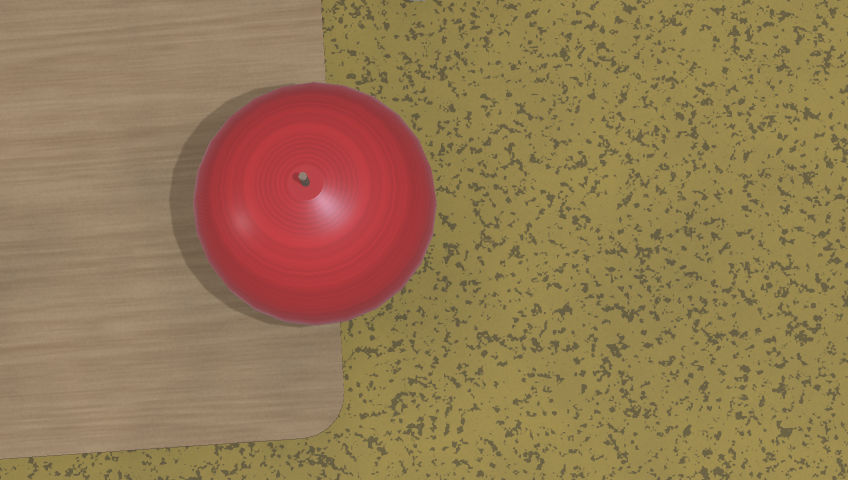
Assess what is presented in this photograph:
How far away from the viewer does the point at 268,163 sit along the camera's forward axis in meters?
1.058

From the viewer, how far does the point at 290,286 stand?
3.486 ft

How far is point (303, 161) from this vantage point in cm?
105.6

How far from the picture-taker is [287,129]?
106.2cm

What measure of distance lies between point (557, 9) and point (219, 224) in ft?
0.466

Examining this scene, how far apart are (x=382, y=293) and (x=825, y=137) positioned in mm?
155

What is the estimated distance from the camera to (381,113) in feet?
3.526

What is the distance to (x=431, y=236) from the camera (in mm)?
1087

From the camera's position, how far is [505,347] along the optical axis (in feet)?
3.656

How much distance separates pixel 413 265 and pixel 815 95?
14.6 centimetres

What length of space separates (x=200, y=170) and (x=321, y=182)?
0.045 m

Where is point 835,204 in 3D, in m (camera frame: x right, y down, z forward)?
(0.130, -0.011, 1.117)

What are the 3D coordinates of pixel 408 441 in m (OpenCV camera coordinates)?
(-0.005, 0.063, 1.111)

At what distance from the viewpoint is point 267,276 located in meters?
1.063

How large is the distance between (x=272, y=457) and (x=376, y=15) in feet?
0.480

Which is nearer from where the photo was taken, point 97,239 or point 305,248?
point 305,248

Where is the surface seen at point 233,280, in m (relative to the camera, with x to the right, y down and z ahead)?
(-0.058, 0.012, 1.073)

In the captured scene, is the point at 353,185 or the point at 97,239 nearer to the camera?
the point at 353,185

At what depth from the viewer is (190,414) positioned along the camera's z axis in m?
1.115
